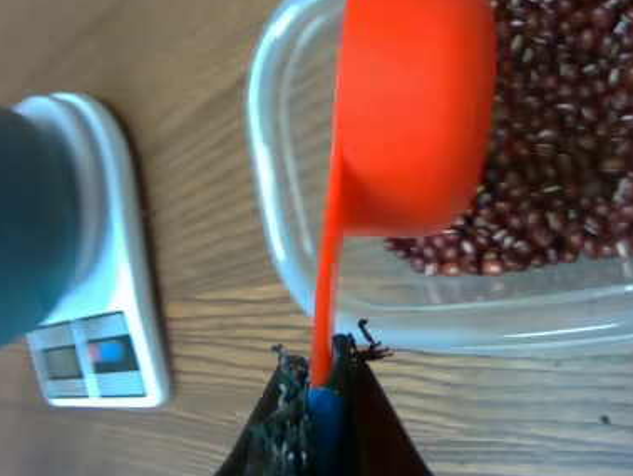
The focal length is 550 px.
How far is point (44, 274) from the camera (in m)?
0.305
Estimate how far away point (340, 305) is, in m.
0.253
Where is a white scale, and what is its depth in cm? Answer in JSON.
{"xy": [96, 342], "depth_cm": 36.2}
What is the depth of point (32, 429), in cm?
47.0
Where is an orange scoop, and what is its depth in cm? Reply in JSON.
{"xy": [416, 72], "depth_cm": 9.8}
